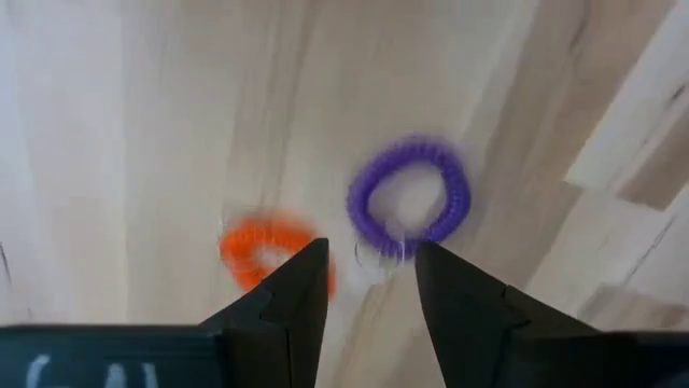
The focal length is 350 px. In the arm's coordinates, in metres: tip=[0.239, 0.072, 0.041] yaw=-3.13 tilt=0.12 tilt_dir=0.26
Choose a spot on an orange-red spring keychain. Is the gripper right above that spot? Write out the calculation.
Orange-red spring keychain: at (278, 232)
Going straight down, the gripper lands at: (383, 202)
Gap right in the image ≈ -0.048 m
Gap up in the image ≈ -0.016 m
Image right, in the arm's axes = (cos(yaw), sin(yaw)) = (cos(-3.13), sin(-3.13)) = (-1.000, -0.012)
Image up, in the arm's axes = (-sin(yaw), cos(yaw)) = (0.012, -1.000)
Move = gap right × image right + gap up × image up = -0.048 × (-1.000, -0.012) + (-0.016) × (0.012, -1.000) = (0.048, 0.017) m
Target = tip + move = (0.239, 0.072) + (0.048, 0.017) = (0.287, 0.089) m
Length of the move = √(0.048² + 0.017²) = 0.051 m
Lined up (within 0.02 m)? 0.051 ≥ 0.02, so no
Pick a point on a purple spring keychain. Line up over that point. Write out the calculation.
Purple spring keychain: at (417, 150)
Going straight down, the gripper lands at: (383, 202)
Gap right in the image ≈ 0.012 m
Gap up in the image ≈ 0.024 m
Image right, in the arm's axes = (cos(yaw), sin(yaw)) = (cos(-3.13), sin(-3.13)) = (-1.000, -0.012)
Image up, in the arm's axes = (-sin(yaw), cos(yaw)) = (0.012, -1.000)
Move = gap right × image right + gap up × image up = 0.012 × (-1.000, -0.012) + 0.024 × (0.012, -1.000) = (-0.012, -0.024) m
Target = tip + move = (0.239, 0.072) + (-0.012, -0.024) = (0.227, 0.048) m
Length of the move = √((-0.012)² + (-0.024)²) = 0.027 m
Lined up before the move (within 0.02 m)? 0.027 ≥ 0.02, so no
